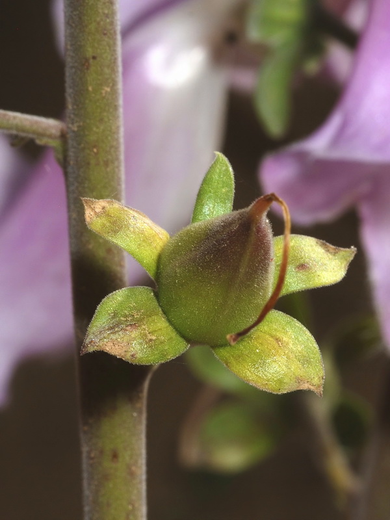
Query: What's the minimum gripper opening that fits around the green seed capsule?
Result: 0.8 centimeters.
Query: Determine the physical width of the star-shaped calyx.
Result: 1.9 centimeters.
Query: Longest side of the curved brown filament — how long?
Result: 1.1 centimeters.
